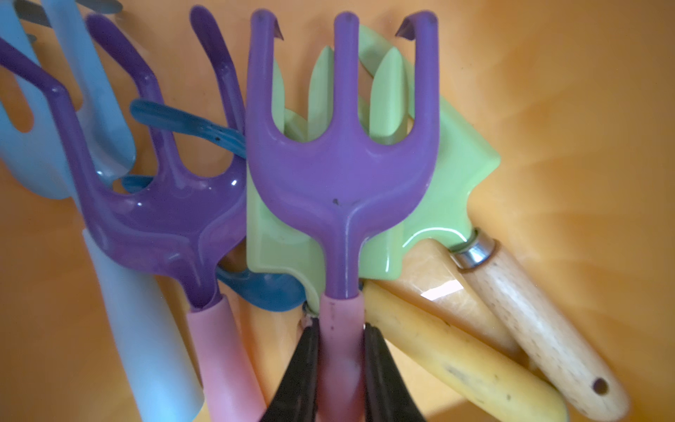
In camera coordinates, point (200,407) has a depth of 122 mm.
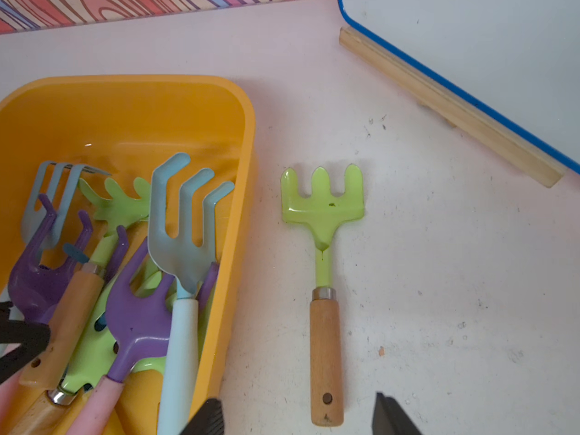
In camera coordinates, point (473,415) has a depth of 200 mm.
